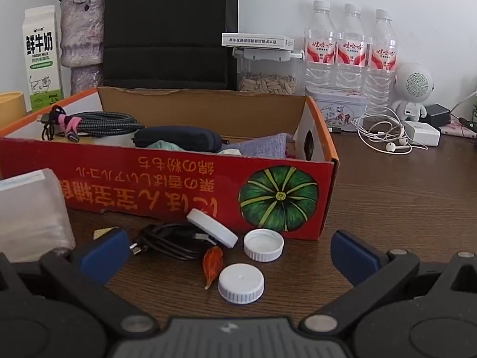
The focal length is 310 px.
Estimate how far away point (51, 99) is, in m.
0.581
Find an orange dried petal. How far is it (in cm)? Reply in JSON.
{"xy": [212, 263], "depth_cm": 20.6}
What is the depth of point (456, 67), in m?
0.538
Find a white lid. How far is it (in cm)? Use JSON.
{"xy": [211, 228], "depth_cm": 21.1}
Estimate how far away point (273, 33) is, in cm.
60.3
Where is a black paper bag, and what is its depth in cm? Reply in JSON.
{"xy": [168, 18], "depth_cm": 52.4}
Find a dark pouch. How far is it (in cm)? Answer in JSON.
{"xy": [179, 136], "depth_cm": 28.6}
